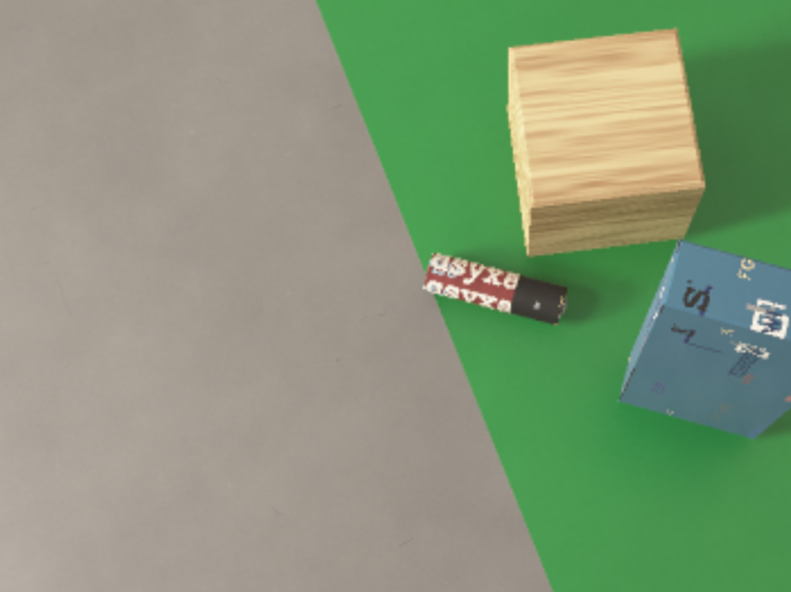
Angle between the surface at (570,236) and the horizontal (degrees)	90
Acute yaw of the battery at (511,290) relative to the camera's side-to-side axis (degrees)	17
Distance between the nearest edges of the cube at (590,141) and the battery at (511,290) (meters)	0.009
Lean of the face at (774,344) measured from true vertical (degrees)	1
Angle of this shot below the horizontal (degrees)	74
